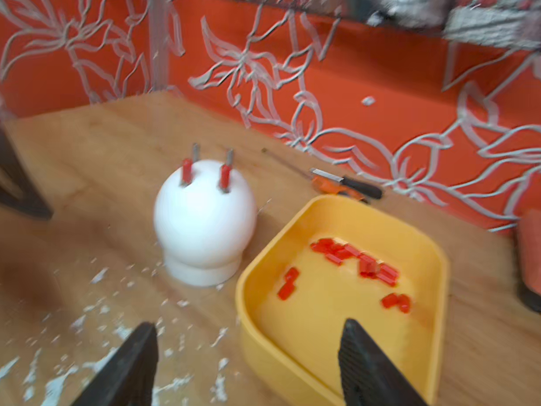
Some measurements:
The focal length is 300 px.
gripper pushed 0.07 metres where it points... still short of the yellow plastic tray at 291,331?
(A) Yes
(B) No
(A) Yes
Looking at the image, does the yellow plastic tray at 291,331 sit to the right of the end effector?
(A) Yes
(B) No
(A) Yes
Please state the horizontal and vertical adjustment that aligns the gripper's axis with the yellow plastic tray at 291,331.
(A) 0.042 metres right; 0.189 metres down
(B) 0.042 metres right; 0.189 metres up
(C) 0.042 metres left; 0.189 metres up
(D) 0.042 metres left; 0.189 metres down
(A) 0.042 metres right; 0.189 metres down
